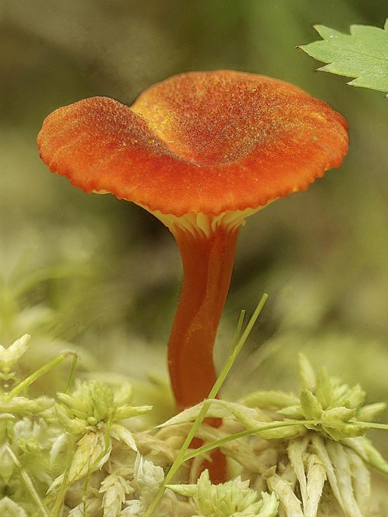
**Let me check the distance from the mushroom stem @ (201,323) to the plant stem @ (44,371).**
0.6in

